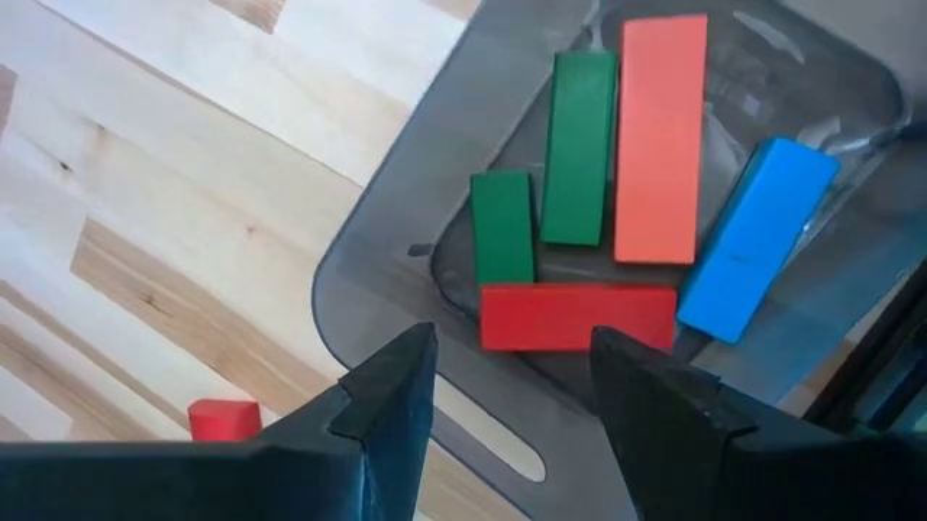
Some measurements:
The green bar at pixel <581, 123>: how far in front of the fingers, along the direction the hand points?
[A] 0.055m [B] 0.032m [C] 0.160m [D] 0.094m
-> D
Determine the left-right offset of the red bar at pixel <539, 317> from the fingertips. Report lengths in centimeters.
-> Right: 1.6cm.
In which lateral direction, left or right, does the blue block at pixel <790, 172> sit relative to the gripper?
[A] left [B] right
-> B
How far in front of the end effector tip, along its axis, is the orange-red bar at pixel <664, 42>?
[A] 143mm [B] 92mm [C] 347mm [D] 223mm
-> B
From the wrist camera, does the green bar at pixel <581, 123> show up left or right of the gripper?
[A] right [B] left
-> A
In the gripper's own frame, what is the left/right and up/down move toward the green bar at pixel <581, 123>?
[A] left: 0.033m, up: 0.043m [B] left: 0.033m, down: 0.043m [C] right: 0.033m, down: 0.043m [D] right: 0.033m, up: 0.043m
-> D
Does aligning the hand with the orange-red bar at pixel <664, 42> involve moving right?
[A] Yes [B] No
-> A
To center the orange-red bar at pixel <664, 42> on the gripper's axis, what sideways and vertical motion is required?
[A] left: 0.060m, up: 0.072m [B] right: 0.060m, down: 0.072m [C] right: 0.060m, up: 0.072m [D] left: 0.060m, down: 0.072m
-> C
